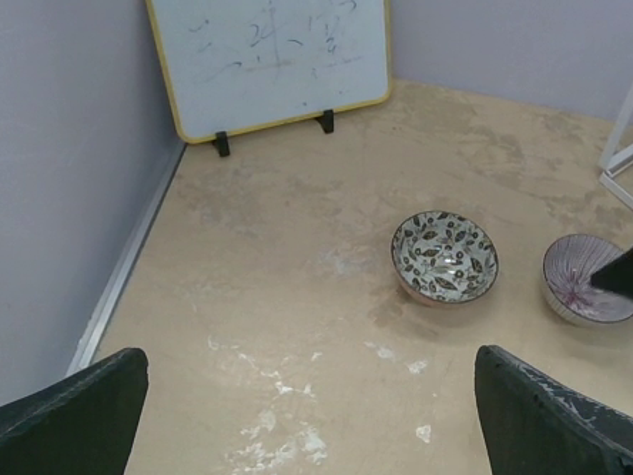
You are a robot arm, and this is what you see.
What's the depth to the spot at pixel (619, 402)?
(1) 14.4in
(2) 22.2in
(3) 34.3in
2
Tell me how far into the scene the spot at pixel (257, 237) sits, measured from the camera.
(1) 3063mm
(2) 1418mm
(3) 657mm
3
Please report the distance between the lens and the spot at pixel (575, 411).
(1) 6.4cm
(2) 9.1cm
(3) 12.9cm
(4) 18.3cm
2
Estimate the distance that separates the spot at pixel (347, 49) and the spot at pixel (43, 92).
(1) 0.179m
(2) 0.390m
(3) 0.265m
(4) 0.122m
2
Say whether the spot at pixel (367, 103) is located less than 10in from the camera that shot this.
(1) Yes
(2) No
2
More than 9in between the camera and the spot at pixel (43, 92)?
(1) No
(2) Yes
2
